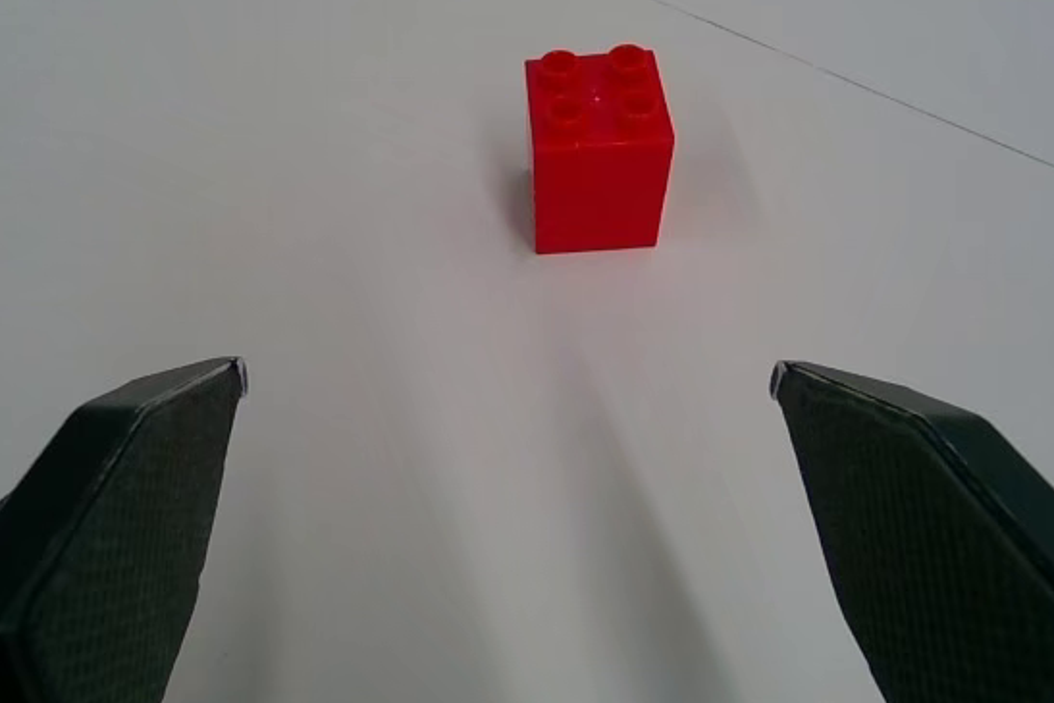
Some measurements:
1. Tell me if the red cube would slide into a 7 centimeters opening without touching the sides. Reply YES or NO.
YES
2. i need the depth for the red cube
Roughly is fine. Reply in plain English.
Roughly 16 centimeters from the viewpoint.
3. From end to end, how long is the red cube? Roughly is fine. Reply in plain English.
Probably 4 centimeters.
